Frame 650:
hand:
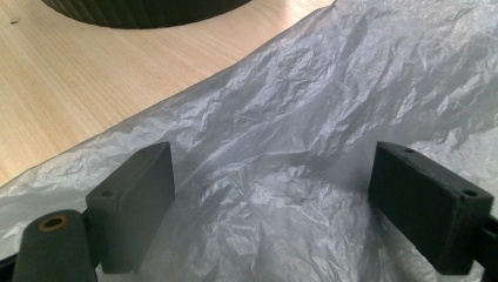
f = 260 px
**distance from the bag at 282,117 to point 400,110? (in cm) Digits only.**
5.3

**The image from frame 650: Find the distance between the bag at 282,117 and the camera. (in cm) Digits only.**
10.5

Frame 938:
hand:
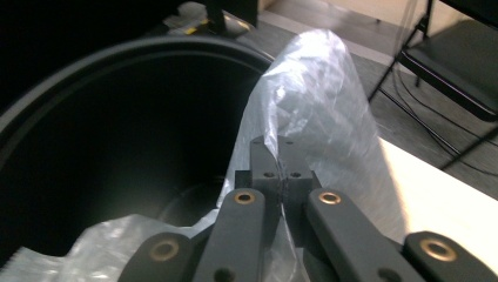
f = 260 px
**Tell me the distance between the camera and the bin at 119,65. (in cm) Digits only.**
22.0

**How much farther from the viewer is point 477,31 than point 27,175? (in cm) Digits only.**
84.7

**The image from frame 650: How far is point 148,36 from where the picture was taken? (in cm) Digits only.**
14.9

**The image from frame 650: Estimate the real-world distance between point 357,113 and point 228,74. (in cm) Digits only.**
6.5

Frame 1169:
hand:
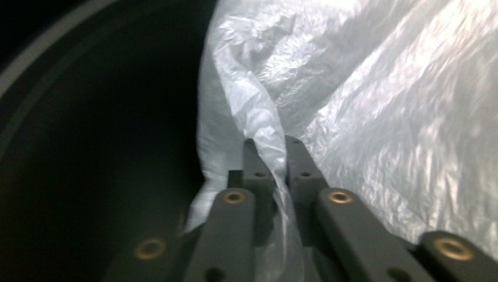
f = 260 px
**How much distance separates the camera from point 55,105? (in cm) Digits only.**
13.6

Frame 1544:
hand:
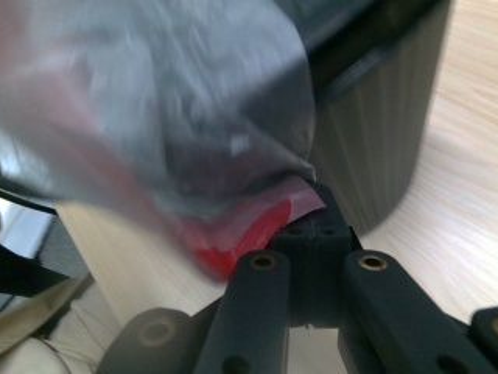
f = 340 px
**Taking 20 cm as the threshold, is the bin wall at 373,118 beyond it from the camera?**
Nope.

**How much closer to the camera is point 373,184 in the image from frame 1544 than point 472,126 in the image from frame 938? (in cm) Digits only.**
104.8

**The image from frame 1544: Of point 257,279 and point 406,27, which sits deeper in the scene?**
point 406,27

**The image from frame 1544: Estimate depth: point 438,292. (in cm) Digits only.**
26.8

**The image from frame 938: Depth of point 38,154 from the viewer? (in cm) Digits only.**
20.0

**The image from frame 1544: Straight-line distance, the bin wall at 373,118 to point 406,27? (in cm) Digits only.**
4.2

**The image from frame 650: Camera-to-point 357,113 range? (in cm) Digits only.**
10.9

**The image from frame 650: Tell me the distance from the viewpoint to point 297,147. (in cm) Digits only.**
9.9

